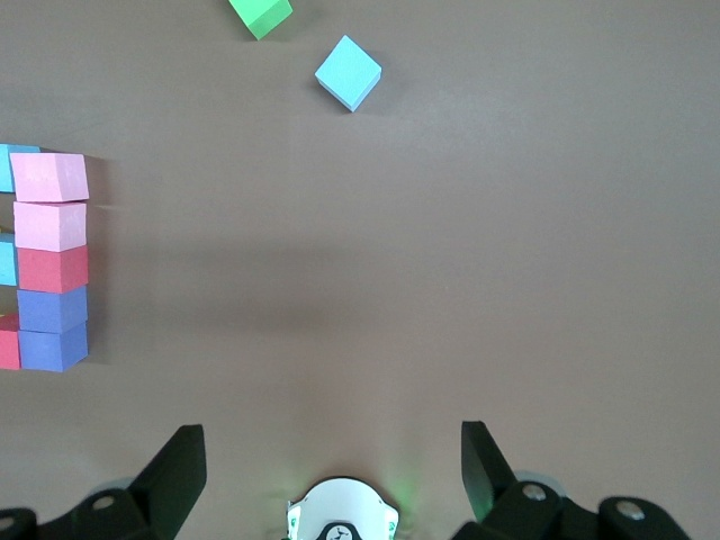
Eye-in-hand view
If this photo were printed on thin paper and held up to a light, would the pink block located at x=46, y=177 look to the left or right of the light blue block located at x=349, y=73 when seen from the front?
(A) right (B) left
B
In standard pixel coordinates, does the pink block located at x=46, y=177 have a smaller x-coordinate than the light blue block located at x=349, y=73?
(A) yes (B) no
A
